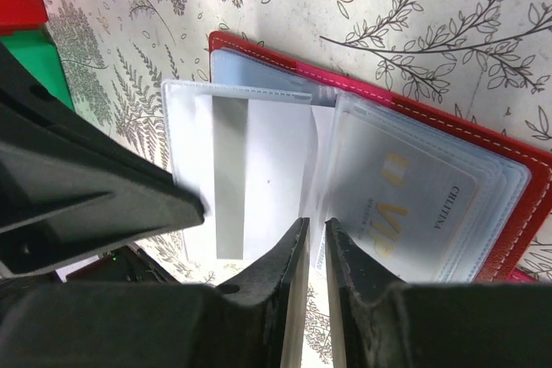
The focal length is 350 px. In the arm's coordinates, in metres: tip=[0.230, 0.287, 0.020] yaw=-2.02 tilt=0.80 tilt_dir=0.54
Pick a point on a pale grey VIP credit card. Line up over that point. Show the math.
Pale grey VIP credit card: pixel (403, 194)
Where the gripper would land: (339, 210)
Gap right in the image ≈ 0.033 m
Gap up in the image ≈ 0.023 m
Image right, in the arm's axes = (cos(yaw), sin(yaw)) = (cos(-2.02), sin(-2.02)) = (-0.434, -0.901)
Image up, in the arm's axes = (-sin(yaw), cos(yaw)) = (0.901, -0.434)
Move = gap right × image right + gap up × image up = 0.033 × (-0.434, -0.901) + 0.023 × (0.901, -0.434) = (0.006, -0.040) m
New position = tip + move = (0.230, 0.287) + (0.006, -0.040) = (0.236, 0.247) m
Distance to move = √(0.006² + (-0.040)²) = 0.040 m
Lined up already (within 0.02 m)? 0.040 ≥ 0.02, so no
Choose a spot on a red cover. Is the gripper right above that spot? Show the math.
Red cover: pixel (550, 170)
Where the gripper would land: (339, 210)
Gap right in the image ≈ 0.075 m
Gap up in the image ≈ 0.043 m
Image right, in the arm's axes = (cos(yaw), sin(yaw)) = (cos(-2.02), sin(-2.02)) = (-0.434, -0.901)
Image up, in the arm's axes = (-sin(yaw), cos(yaw)) = (0.901, -0.434)
Move = gap right × image right + gap up × image up = 0.075 × (-0.434, -0.901) + 0.043 × (0.901, -0.434) = (0.006, -0.086) m
New position = tip + move = (0.230, 0.287) + (0.006, -0.086) = (0.236, 0.201) m
Distance to move = √(0.006² + (-0.086)²) = 0.086 m
Lined up (within 0.02 m)? 0.086 ≥ 0.02, so no
